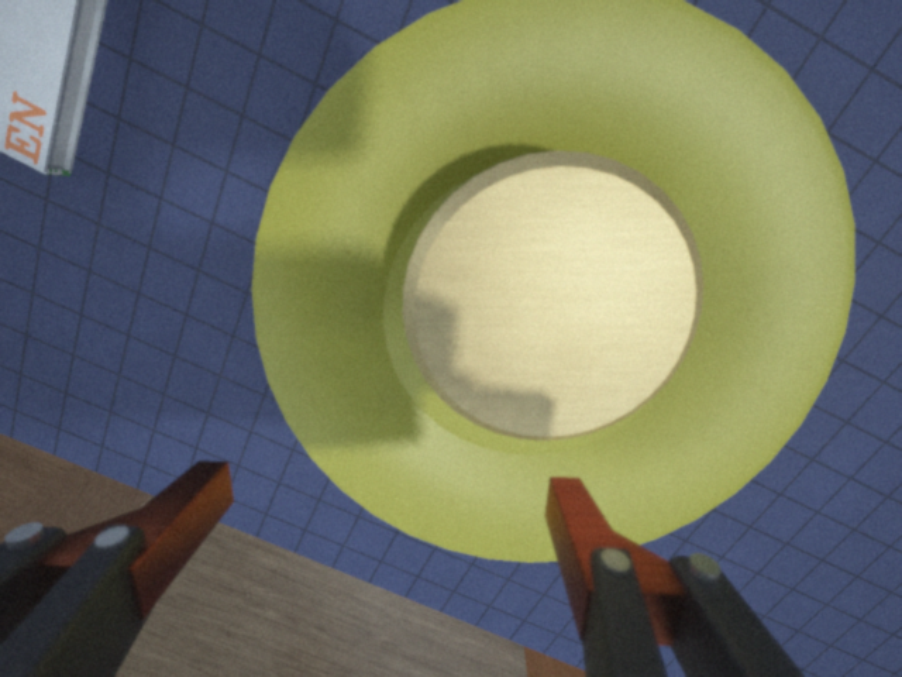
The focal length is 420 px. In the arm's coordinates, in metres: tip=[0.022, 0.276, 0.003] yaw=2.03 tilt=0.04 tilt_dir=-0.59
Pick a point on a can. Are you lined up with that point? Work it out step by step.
Can: pixel (553, 295)
Spot straight below the gripper: (421, 376)
Offset right in the image ≈ 0.040 m
Offset up in the image ≈ 0.042 m
Image right, in the arm's axes = (cos(yaw), sin(yaw)) = (cos(2.03), sin(2.03)) = (-0.443, 0.896)
Image up, in the arm's axes = (-sin(yaw), cos(yaw)) = (-0.896, -0.443)
Move = offset right × image right + offset up × image up = 0.040 × (-0.443, 0.896) + 0.042 × (-0.896, -0.443) = (-0.055, 0.017) m
Target = tip + move = (0.022, 0.276) + (-0.055, 0.017) = (-0.033, 0.293) m
Length of the move = √((-0.055)² + 0.017²) = 0.058 m
Lined up (within 0.02 m)? 0.058 ≥ 0.02, so no
